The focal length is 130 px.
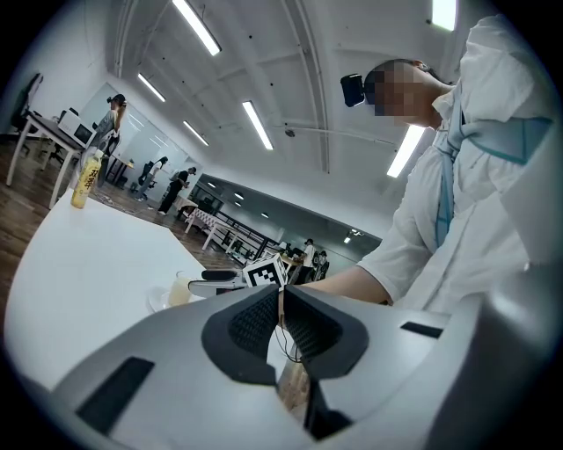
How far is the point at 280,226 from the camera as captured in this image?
16.380 ft

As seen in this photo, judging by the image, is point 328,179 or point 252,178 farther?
point 252,178

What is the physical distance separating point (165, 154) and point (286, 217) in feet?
17.082

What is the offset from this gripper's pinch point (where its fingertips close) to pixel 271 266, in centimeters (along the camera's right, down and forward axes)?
(-2.4, 2.4, 12.0)

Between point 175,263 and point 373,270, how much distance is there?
0.635 m

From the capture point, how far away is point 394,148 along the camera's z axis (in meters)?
1.825

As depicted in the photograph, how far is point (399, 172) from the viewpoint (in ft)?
5.246

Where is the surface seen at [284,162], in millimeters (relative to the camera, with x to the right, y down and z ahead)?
(128, -1972, 4042)

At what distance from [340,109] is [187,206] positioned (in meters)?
4.950

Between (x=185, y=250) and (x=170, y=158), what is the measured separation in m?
5.574

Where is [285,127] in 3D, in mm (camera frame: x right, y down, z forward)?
(96, -1902, 2281)

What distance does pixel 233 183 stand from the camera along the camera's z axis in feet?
15.075

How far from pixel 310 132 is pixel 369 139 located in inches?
56.08

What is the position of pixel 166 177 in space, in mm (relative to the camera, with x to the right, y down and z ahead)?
(-4352, -1744, 4029)

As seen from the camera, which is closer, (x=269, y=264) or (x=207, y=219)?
(x=269, y=264)

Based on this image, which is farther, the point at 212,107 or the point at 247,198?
the point at 247,198

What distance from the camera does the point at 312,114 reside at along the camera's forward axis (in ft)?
7.305

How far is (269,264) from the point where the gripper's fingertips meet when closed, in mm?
124

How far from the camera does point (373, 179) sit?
278.6cm

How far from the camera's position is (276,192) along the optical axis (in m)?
3.923

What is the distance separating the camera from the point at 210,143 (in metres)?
4.858

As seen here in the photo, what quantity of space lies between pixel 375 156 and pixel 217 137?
17.544ft

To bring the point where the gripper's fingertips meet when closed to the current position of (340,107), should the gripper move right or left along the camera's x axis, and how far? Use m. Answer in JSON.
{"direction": "right", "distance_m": 1.035}

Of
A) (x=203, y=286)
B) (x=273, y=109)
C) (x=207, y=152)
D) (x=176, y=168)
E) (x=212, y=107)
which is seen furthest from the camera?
(x=207, y=152)

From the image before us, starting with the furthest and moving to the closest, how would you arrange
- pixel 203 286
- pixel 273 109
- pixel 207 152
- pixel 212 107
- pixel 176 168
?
pixel 207 152
pixel 176 168
pixel 212 107
pixel 273 109
pixel 203 286

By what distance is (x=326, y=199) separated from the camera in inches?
132.60

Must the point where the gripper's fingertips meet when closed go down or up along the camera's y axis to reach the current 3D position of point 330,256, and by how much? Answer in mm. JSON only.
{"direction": "down", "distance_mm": 1179}
